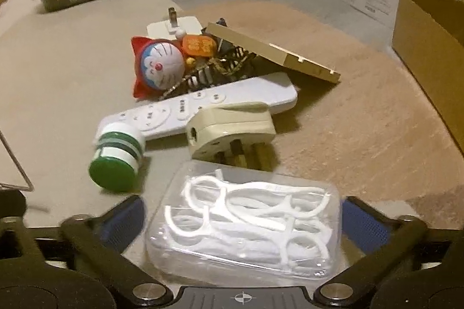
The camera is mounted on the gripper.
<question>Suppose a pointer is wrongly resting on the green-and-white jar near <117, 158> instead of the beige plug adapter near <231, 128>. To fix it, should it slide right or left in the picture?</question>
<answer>Right</answer>
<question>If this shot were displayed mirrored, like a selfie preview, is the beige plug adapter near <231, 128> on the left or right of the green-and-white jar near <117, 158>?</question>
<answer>Left</answer>
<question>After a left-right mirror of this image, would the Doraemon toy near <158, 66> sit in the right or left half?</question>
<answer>Right</answer>
